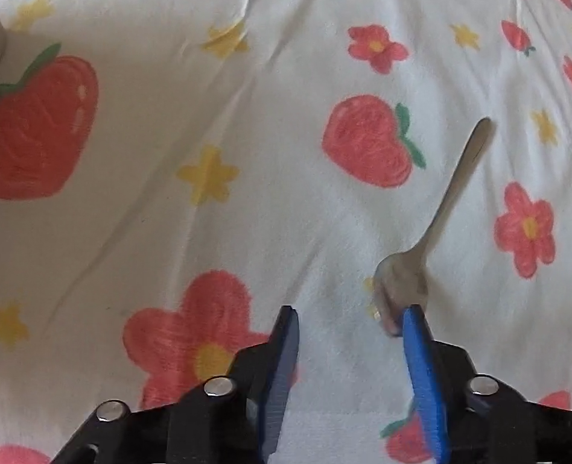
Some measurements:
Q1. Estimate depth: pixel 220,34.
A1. 6.6 in

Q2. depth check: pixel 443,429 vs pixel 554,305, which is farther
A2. pixel 554,305

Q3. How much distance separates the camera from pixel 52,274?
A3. 5.2 in

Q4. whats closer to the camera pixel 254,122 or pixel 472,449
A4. pixel 472,449

